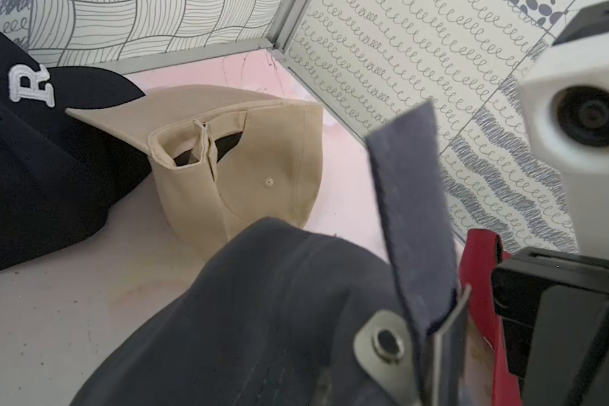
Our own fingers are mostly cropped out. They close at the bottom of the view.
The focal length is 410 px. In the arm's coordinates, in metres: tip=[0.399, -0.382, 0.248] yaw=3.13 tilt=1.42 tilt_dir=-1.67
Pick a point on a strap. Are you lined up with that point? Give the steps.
Strap: pixel (406, 192)
Going straight down, the gripper lands at: (345, 388)
Error right in the image ≈ -0.017 m (measured in the arm's xy plane; from this camera angle, the point appears right of the landing spot)
Error up in the image ≈ 0.003 m
Image right, in the arm's axes = (cos(yaw), sin(yaw)) = (cos(3.13), sin(3.13)) = (-1.000, 0.012)
Image up, in the arm's axes = (-sin(yaw), cos(yaw)) = (-0.012, -1.000)
Move = error right * image right + error up * image up = -0.017 * (-1.000, 0.012) + 0.003 * (-0.012, -1.000) = (0.017, -0.003) m
New position = tip + move = (0.399, -0.382) + (0.017, -0.003) = (0.416, -0.385) m
Length of the move = sqrt(0.017^2 + (-0.003)^2) = 0.017 m
Lined up (within 0.02 m)? 0.017 < 0.02, so yes
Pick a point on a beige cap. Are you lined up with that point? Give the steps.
Beige cap: pixel (236, 162)
Going straight down, the gripper lands at: (345, 388)
Error right in the image ≈ -0.024 m
Error up in the image ≈ 0.272 m
Image right, in the arm's axes = (cos(yaw), sin(yaw)) = (cos(3.13), sin(3.13)) = (-1.000, 0.012)
Image up, in the arm's axes = (-sin(yaw), cos(yaw)) = (-0.012, -1.000)
Move = error right * image right + error up * image up = -0.024 * (-1.000, 0.012) + 0.272 * (-0.012, -1.000) = (0.021, -0.272) m
New position = tip + move = (0.399, -0.382) + (0.021, -0.272) = (0.420, -0.654) m
Length of the move = sqrt(0.021^2 + (-0.272)^2) = 0.273 m
Lined up (within 0.02 m)? 0.273 >= 0.02, so no
